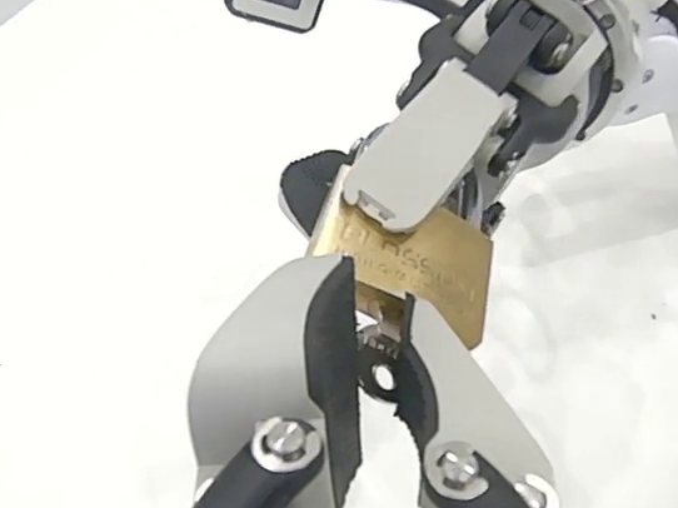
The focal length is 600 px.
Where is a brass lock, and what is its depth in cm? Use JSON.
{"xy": [442, 260], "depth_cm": 14.1}
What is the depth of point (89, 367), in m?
0.30
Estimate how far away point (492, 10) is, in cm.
16.0
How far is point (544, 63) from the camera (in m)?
0.16
